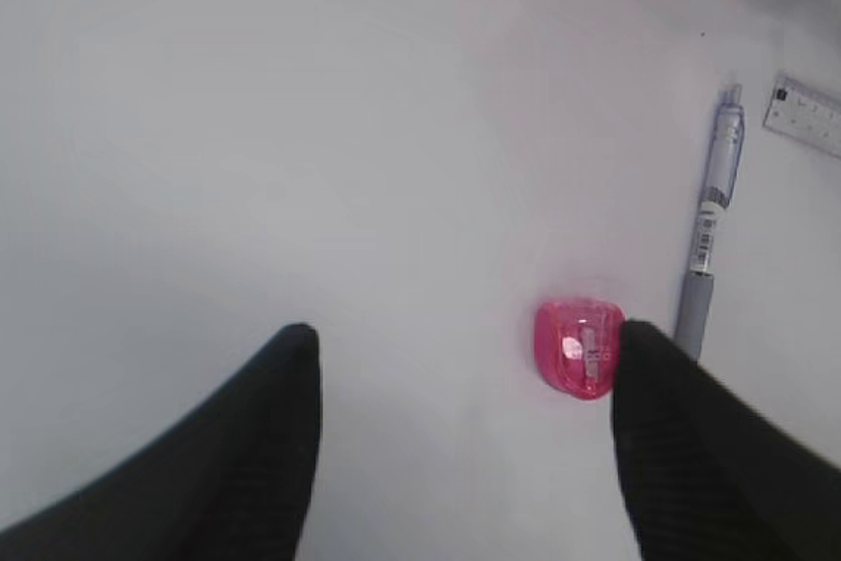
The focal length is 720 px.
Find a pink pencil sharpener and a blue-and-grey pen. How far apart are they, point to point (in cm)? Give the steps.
Pink pencil sharpener: pixel (577, 332), depth: about 30.3 cm
Blue-and-grey pen: pixel (730, 116), depth: about 34.7 cm
Gap in the image plane: about 12.4 cm
Depth gap = 34.7 - 30.3 = 4.4 cm
Straight-line distance = sqrt(gap in the image plane^2 + depth gap^2) = sqrt(12.4^2 + 4.4^2) = 13.2 cm
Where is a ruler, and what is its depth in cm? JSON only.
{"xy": [822, 121], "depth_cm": 37.2}
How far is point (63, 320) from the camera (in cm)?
25.7
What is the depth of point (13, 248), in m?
0.25
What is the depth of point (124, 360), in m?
0.26
